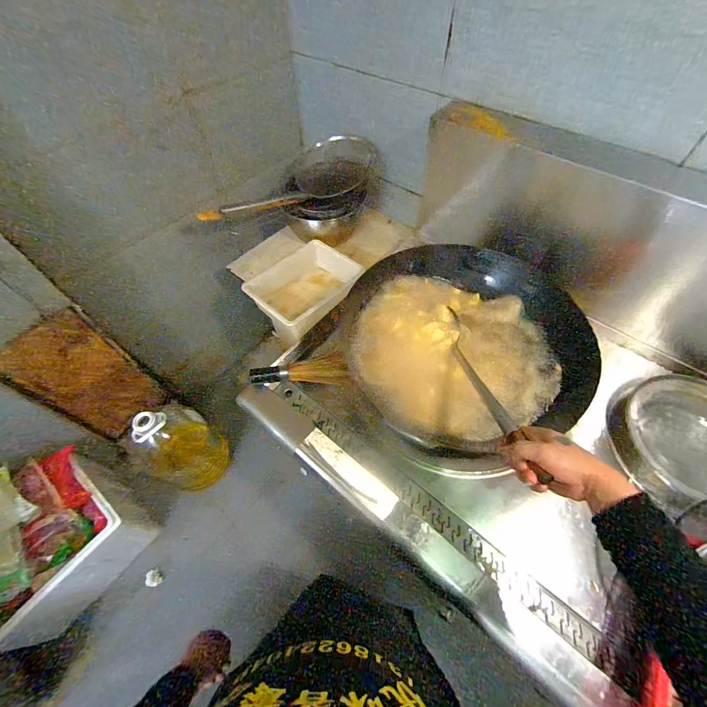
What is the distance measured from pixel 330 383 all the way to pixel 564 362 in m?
0.552

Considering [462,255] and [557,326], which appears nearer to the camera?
[557,326]

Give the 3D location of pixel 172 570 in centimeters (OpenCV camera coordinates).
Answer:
(-73.2, 87.9, 137.8)

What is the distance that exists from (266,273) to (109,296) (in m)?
0.537

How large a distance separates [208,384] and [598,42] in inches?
63.01

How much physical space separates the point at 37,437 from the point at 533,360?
1.520m

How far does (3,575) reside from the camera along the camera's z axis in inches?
42.45

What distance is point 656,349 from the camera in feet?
3.144

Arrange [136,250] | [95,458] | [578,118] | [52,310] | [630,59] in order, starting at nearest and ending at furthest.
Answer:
[630,59] → [578,118] → [52,310] → [136,250] → [95,458]

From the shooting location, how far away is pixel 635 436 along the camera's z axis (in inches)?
30.47

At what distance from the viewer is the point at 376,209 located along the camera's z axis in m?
1.230

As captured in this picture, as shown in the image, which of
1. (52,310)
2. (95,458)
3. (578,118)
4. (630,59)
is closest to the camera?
(630,59)

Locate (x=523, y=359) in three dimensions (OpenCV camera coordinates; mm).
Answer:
(388, 13, 776)

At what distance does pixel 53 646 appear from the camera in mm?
1176

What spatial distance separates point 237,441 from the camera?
5.156 ft

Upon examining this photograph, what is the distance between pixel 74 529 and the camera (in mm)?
1225

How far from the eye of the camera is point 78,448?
1.228 metres

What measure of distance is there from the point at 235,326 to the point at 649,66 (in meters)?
1.472

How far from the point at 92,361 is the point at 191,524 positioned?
782 millimetres

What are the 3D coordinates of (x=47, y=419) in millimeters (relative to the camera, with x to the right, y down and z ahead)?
(-1021, 219, 1137)

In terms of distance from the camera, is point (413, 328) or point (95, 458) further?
point (95, 458)

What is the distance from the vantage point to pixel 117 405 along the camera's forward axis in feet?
4.185

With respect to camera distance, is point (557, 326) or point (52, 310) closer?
point (557, 326)
